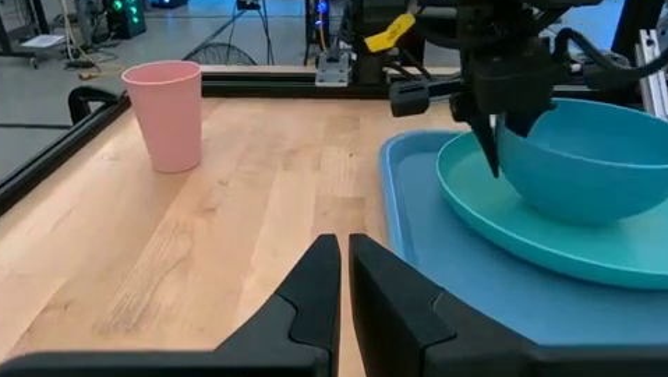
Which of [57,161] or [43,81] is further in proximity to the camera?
[43,81]

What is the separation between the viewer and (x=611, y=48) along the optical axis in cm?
71.0

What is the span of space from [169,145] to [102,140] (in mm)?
161

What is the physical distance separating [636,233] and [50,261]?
0.504 metres

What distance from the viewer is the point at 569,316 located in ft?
1.106

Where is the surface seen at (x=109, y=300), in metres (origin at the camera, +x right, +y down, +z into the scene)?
(-0.173, 0.086, 0.336)

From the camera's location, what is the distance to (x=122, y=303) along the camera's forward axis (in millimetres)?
336

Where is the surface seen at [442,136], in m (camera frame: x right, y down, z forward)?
(0.128, -0.063, 0.547)

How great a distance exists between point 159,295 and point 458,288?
230mm

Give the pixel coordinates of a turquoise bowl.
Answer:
(601, 158)

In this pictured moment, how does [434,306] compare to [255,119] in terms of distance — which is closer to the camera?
[434,306]

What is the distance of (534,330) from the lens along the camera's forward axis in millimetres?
325

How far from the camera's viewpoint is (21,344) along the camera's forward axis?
29.7cm

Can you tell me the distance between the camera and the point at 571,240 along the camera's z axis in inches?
15.58

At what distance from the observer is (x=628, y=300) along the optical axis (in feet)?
1.149

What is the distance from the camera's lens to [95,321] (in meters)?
0.319

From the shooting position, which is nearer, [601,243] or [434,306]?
[434,306]

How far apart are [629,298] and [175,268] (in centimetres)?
35.1
